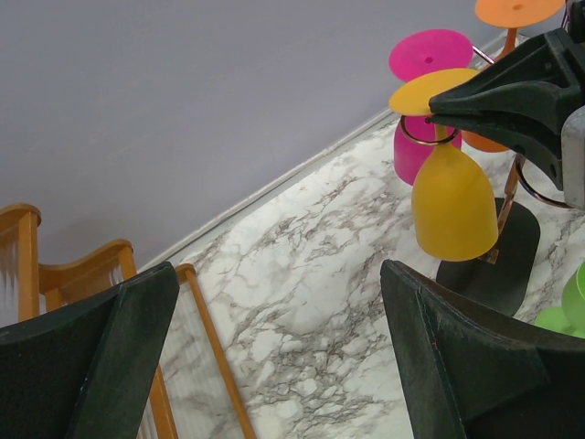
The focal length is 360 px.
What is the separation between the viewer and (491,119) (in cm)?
22.9

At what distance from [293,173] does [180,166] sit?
0.789 ft

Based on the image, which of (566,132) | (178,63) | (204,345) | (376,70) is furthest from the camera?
(376,70)

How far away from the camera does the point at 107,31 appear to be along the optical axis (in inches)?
17.63

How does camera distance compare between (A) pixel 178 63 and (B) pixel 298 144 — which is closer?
(A) pixel 178 63

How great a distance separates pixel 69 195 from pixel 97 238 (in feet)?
0.35

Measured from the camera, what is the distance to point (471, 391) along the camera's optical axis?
0.249 ft

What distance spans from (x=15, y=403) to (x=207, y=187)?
2.133 ft

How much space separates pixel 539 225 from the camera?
549mm

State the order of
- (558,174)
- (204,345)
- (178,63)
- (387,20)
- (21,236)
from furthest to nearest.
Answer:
(387,20) > (204,345) > (178,63) > (21,236) > (558,174)

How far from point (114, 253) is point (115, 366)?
0.51 meters

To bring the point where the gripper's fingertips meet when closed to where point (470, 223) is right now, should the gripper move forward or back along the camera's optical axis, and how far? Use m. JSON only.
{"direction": "forward", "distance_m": 0.183}

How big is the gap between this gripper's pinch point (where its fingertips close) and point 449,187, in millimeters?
229

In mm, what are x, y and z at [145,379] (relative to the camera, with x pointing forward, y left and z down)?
(117, 49, 51)

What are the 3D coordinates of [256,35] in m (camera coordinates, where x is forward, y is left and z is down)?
(0.548, 0.061, -0.291)

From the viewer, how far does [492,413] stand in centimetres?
6.9

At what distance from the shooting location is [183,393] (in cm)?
57.1

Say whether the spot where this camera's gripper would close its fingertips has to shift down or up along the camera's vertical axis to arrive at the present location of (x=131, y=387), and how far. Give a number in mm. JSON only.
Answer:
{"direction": "down", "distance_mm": 30}

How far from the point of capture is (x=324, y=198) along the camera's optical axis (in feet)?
2.32

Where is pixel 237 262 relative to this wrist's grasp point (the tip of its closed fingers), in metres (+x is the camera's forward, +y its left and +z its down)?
(0.531, 0.104, 0.053)

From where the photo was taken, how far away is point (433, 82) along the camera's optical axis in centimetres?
29.7

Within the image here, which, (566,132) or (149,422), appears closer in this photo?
(566,132)

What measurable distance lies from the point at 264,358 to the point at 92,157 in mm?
410

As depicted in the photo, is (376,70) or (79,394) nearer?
(79,394)

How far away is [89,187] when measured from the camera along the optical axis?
0.57 meters

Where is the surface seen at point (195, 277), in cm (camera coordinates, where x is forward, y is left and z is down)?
(66.6, 18.7, 9.9)

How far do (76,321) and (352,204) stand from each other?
623 mm
